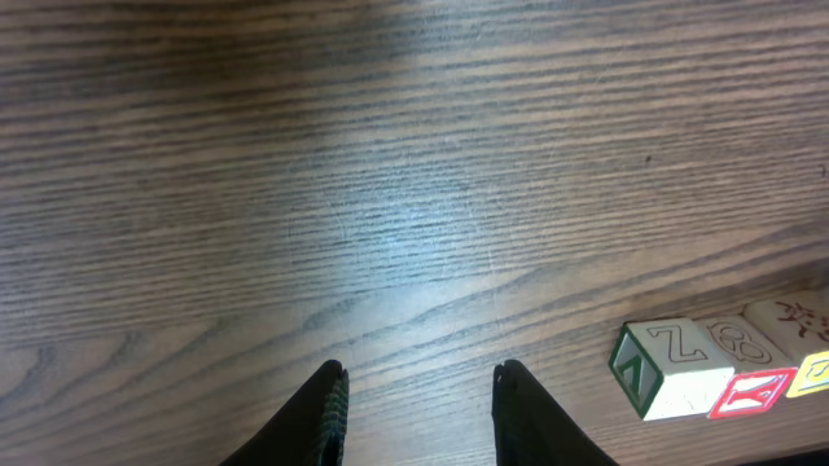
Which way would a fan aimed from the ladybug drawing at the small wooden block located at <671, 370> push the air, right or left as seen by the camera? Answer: left
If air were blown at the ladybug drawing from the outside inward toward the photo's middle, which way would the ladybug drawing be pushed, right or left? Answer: left
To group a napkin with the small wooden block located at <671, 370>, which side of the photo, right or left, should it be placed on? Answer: right
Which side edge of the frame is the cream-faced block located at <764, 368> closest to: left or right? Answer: right
